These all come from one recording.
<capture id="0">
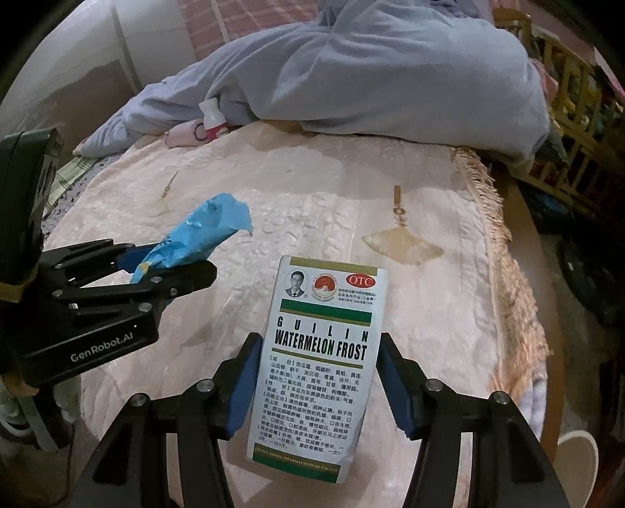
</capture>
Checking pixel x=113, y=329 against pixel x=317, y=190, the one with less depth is pixel x=113, y=329.
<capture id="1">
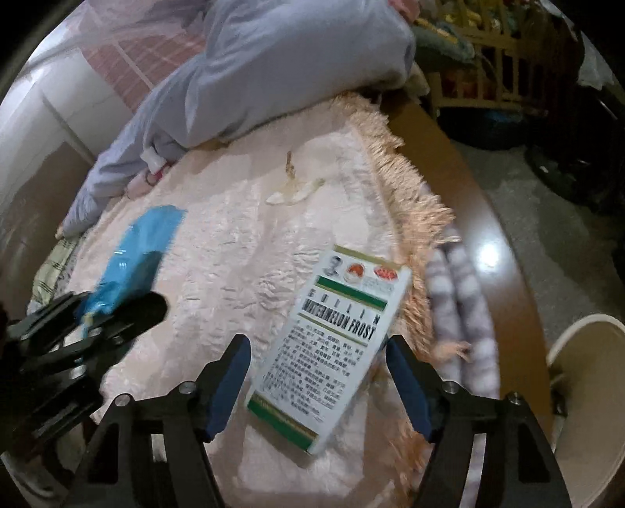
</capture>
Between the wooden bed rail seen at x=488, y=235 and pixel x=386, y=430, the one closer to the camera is pixel x=386, y=430.
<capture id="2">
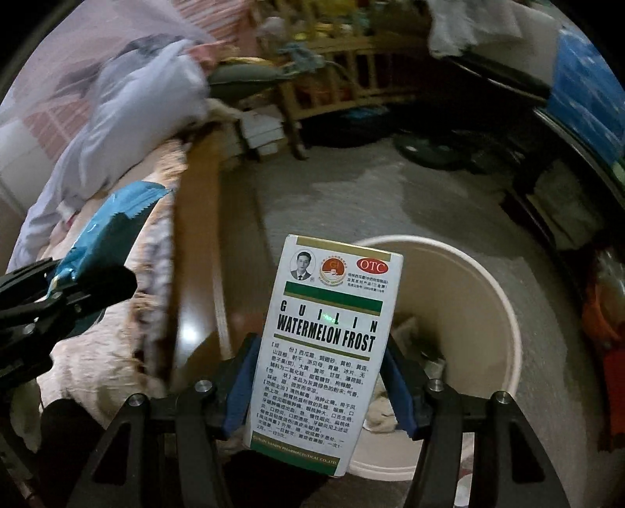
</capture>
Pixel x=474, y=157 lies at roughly 77.3 cm from the camera.
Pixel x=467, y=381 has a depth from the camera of 26.6 cm.
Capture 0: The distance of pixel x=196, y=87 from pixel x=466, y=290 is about 59.6 cm.
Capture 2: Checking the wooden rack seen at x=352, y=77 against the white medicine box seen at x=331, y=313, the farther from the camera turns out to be the wooden rack.
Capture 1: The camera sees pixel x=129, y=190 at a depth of 49.2 cm.
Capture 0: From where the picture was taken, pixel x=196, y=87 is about 35.4 cm away.
